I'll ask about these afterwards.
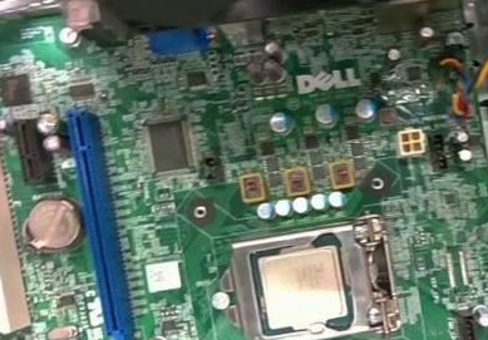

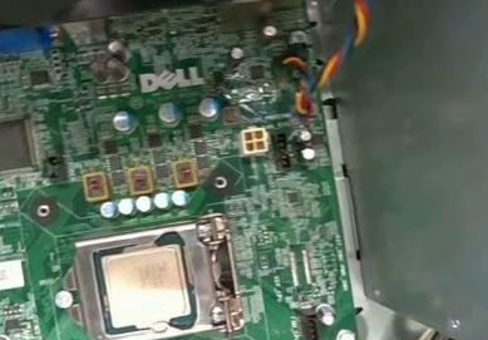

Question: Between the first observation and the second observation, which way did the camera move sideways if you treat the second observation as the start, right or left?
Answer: left

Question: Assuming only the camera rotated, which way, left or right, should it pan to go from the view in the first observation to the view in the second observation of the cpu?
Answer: right

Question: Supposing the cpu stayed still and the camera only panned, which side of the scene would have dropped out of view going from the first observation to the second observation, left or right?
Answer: left

